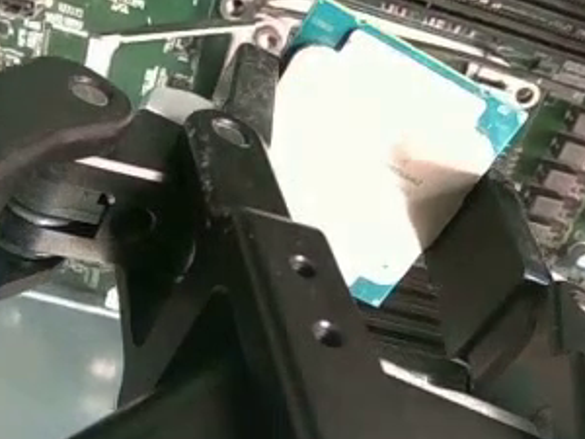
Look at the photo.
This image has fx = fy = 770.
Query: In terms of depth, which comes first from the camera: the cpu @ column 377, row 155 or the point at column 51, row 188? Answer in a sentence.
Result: The point at column 51, row 188 is closest.
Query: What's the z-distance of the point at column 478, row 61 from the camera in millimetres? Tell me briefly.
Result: 236 millimetres, roughly.
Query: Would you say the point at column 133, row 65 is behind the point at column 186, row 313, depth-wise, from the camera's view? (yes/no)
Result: Yes.
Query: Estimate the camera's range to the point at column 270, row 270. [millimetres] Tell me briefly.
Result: Roughly 83 millimetres.
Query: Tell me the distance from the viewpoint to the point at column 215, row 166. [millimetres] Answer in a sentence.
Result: Its depth is about 102 millimetres.
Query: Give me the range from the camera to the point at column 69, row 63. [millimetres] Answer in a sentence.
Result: The depth is 108 millimetres.
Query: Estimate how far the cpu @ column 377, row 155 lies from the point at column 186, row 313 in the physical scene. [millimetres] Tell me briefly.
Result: approx 59 millimetres
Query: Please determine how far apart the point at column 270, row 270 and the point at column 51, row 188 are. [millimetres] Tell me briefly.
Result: approx 36 millimetres
